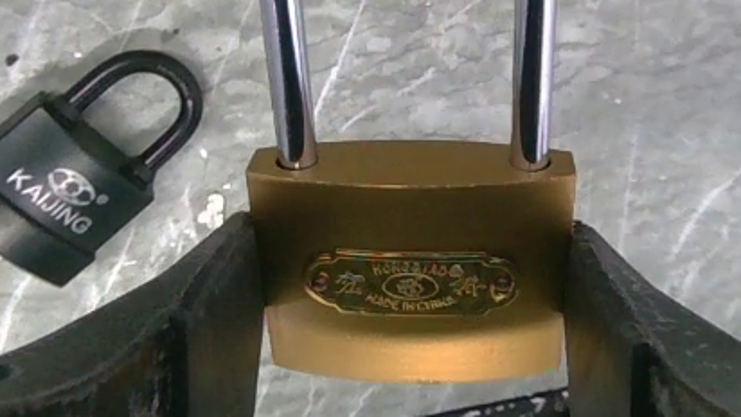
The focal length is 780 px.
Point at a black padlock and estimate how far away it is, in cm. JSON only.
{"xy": [42, 191], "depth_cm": 26.2}
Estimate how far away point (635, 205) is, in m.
0.398
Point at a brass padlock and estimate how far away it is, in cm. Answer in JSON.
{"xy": [412, 229], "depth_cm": 13.3}
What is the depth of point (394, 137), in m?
0.331
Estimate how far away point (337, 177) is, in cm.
13.3
